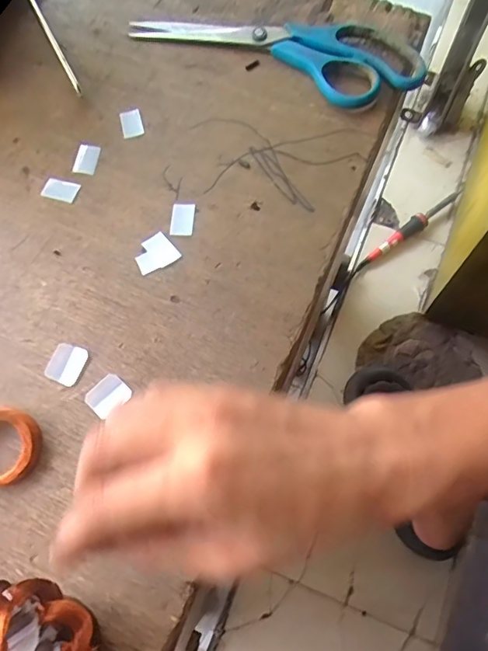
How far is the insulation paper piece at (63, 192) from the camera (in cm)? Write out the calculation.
Edges: (43, 186), (77, 195)
Actual span: about 2.5 cm
Span in pixels = sqrt((77 - 43)^2 + (195 - 186)^2) = 35 px
Focal length: about 490 px
Distance from the camera = focal length * actual span / span in pixels = 490 * 2.5 / 35 = 35.0 cm
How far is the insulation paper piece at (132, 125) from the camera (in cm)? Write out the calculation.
Edges: (128, 110), (134, 138)
Actual span: about 2.1 cm
Span in pixels = sqrt((134 - 128)^2 + (138 - 110)^2) = 29 px
Distance from the camera = focal length * actual span / span in pixels = 490 * 2.1 / 29 = 35.5 cm
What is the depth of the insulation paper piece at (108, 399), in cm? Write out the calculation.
Edges: (92, 411), (124, 381)
Actual span: about 2.6 cm
Span in pixels = sqrt((124 - 92)^2 + (411 - 381)^2) = 44 px
Distance from the camera = focal length * actual span / span in pixels = 490 * 2.6 / 44 = 29.0 cm
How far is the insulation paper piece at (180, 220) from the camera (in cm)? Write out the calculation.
Edges: (182, 204), (182, 236)
Actual span: about 2.3 cm
Span in pixels = 236 - 204 = 32 px
Distance from the camera = focal length * actual span / span in pixels = 490 * 2.3 / 32 = 35.2 cm
